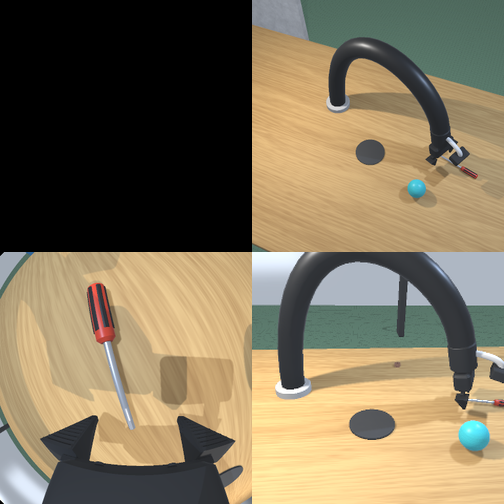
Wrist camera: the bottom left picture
**Quick sanity check: the screwdriver located at x=106, y=337 more than 3 cm out from the camera?
A. Yes
B. No**
A

**Can you tell how far the coaster located at x=229, y=471 is from the camera?
A. 9.1 cm
B. 25.8 cm
C. 15.3 cm**
A

**Is distance camera to point x=49, y=401 smaller than 30 cm?
A. Yes
B. No**
A

**How distant is point x=52, y=316 from the coaster located at x=229, y=471?
A. 34.9 cm
B. 72.3 cm
C. 16.9 cm**
A

**Tell me how far into the scene point x=114, y=294 sits, measured from the camera.
A. 5.1 cm
B. 8.6 cm**
B

**Tell me how far into the scene point x=52, y=316 sits, measured from the camera.
A. 10.3 cm
B. 4.8 cm**
A

**Judging from the image, how far is point x=145, y=429 from the screwdriver located at x=106, y=337?
A. 19.3 cm
B. 9.0 cm**
B

**Can you measure point x=114, y=294 to point x=201, y=367?
A. 21.0 cm
B. 10.2 cm**
B

